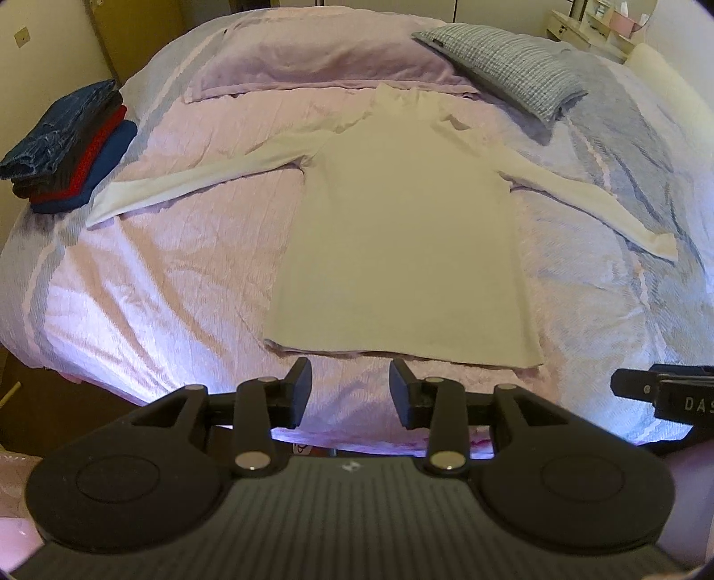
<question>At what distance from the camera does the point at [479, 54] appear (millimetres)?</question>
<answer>~631 mm</answer>
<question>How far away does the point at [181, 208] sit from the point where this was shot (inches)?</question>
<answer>~20.4 in</answer>
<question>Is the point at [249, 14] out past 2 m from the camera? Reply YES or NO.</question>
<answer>NO</answer>
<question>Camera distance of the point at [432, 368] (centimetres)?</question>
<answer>~38.0 cm</answer>
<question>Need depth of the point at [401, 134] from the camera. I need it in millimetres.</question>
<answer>~617 mm</answer>
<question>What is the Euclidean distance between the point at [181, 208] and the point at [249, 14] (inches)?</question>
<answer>~43.8 in</answer>
